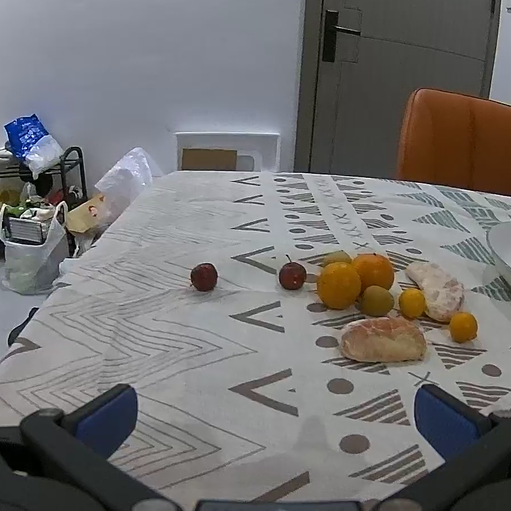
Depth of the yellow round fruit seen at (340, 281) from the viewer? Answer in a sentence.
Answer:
From the viewpoint of this photo, the yellow round fruit seen at (340, 281) is 0.344 meters away.
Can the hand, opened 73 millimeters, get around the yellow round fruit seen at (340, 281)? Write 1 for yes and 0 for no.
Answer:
1
